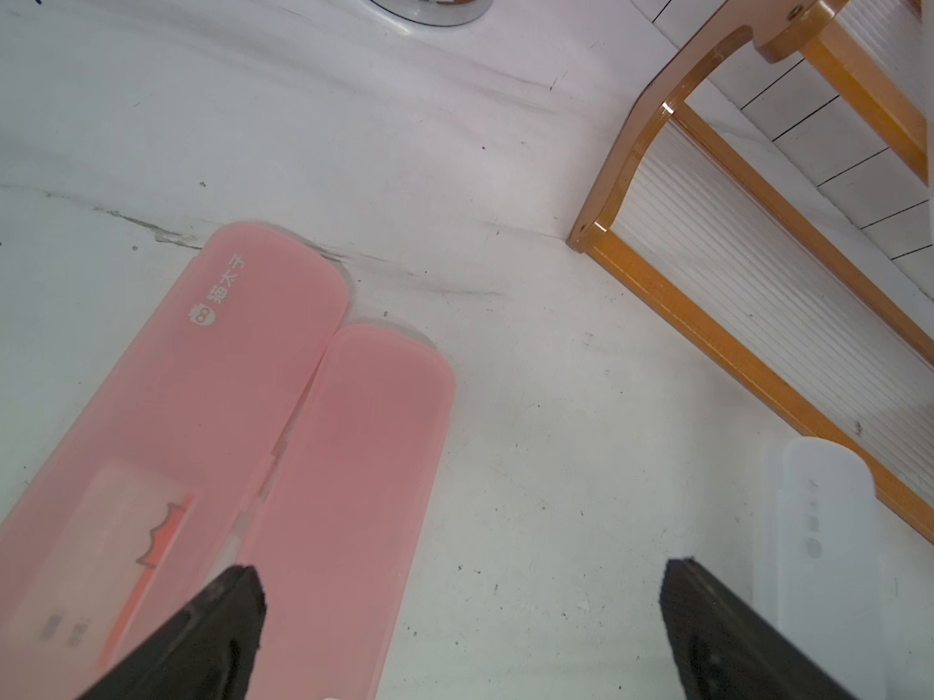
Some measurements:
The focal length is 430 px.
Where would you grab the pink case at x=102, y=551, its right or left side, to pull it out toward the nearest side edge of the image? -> left
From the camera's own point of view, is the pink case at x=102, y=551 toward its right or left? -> left
